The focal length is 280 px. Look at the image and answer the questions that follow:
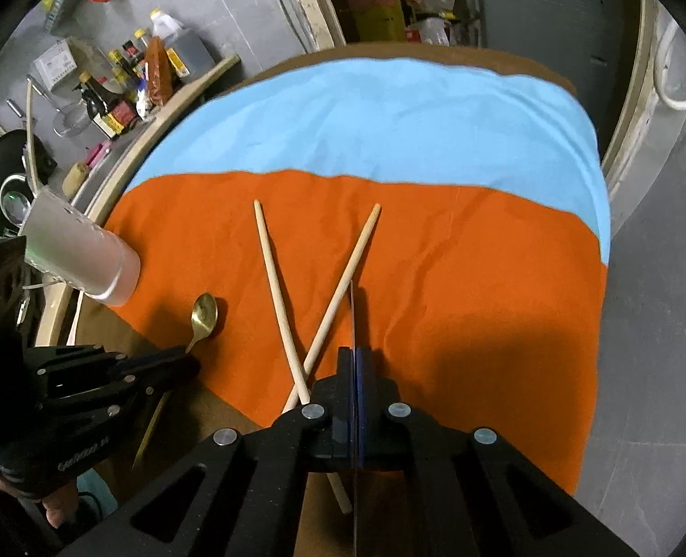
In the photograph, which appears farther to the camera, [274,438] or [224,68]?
[224,68]

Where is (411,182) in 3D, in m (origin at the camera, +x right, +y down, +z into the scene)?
(0.042, -0.059, 0.161)

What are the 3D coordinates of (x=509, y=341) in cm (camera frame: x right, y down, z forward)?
(7.8, 2.9, 11.2)

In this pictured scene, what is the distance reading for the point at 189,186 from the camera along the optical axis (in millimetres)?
230

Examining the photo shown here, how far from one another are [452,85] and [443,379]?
214 mm

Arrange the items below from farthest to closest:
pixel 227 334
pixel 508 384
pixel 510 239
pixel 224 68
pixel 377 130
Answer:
1. pixel 224 68
2. pixel 377 130
3. pixel 227 334
4. pixel 510 239
5. pixel 508 384

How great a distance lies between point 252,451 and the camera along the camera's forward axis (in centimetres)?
6.6

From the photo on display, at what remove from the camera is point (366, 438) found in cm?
7.3

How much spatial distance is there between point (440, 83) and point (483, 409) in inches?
9.11

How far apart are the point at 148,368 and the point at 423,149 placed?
215 mm

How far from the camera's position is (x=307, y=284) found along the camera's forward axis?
0.508 ft

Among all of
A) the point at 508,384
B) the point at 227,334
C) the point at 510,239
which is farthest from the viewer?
the point at 227,334

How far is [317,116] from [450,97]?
108 millimetres

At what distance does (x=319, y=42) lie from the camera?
0.46 meters

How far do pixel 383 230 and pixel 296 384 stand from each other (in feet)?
0.31

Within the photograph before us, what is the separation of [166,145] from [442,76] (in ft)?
1.12

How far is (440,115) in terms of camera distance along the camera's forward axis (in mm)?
169

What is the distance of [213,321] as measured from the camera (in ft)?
0.51

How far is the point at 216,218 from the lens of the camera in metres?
0.20

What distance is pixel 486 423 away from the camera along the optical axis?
0.329 ft

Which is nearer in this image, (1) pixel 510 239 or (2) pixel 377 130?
(1) pixel 510 239

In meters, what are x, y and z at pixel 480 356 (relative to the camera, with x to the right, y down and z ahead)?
(0.063, 0.035, 0.114)

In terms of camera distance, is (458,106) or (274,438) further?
(458,106)
